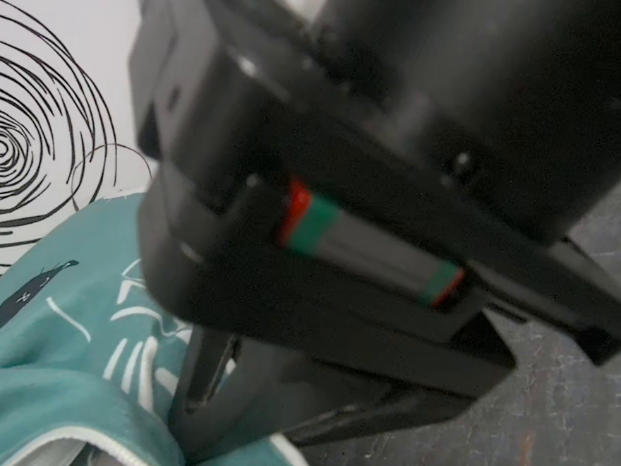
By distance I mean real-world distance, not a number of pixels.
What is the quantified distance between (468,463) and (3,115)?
0.601 meters

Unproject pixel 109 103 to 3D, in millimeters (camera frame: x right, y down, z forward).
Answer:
(-273, -159, 648)

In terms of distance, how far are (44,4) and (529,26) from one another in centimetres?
66.7

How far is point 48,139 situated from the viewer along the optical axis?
0.598 m

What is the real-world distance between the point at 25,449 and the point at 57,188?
555 millimetres

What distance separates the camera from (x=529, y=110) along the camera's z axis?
67 mm

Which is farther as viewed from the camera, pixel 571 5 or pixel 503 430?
pixel 503 430

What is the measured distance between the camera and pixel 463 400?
92 millimetres

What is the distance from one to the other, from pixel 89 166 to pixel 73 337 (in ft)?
1.727

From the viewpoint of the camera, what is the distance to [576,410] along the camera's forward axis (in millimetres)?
283

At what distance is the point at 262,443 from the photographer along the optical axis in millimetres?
104

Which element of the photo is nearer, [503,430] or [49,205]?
[503,430]

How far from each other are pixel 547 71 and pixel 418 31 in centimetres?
1.8

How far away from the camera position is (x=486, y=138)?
6.8cm

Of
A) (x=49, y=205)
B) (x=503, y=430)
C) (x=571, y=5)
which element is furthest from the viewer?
(x=49, y=205)

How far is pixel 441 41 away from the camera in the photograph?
0.069 metres

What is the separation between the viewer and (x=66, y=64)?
60.7cm

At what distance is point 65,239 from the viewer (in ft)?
1.100

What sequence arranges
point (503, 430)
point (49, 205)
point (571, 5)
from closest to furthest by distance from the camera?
point (571, 5) → point (503, 430) → point (49, 205)

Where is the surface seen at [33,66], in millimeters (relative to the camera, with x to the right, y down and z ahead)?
(-337, -185, 581)

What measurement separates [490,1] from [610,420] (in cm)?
28.3

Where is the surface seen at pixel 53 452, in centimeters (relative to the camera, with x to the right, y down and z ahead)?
(-7.6, 6.1, 12.8)
